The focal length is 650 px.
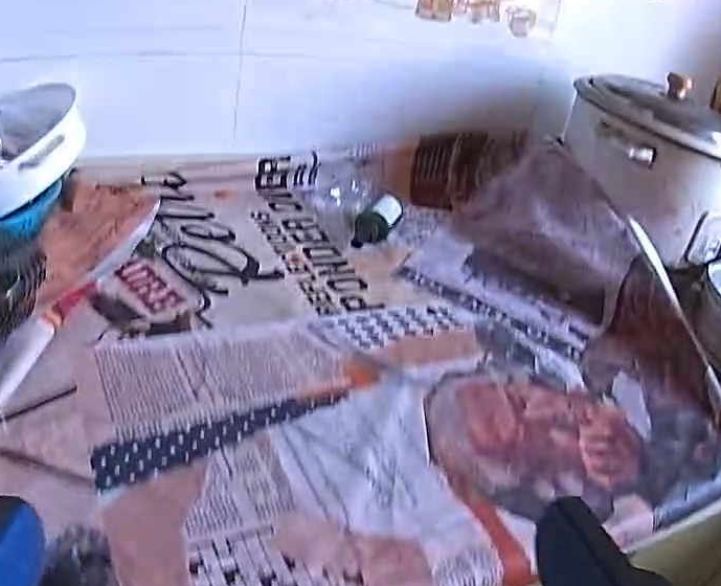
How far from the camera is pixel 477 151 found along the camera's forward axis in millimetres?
851

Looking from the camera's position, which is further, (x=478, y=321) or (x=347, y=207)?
(x=347, y=207)

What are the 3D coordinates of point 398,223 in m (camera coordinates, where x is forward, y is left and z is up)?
(0.736, -0.043, 0.079)

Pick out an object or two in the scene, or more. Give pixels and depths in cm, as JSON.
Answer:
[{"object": "rice cooker", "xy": [653, 156], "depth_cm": 63.9}, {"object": "small dark bottle", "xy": [378, 219], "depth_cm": 67.1}]

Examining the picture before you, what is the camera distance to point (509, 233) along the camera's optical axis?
72.2 cm

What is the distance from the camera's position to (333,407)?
0.466 meters

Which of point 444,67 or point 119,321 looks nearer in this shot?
point 119,321

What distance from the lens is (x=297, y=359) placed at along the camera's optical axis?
1.649 feet

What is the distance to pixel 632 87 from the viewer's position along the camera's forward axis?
0.697 meters

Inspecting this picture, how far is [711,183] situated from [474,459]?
0.439 meters

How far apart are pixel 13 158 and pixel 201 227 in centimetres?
21.5

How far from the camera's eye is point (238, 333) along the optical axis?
51.8 cm

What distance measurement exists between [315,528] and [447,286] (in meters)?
0.328

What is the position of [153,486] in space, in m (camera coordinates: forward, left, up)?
(0.372, 0.127, -0.119)

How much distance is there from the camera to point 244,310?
0.545 meters

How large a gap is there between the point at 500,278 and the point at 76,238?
433 millimetres

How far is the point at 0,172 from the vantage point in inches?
18.60

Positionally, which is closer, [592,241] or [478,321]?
[478,321]
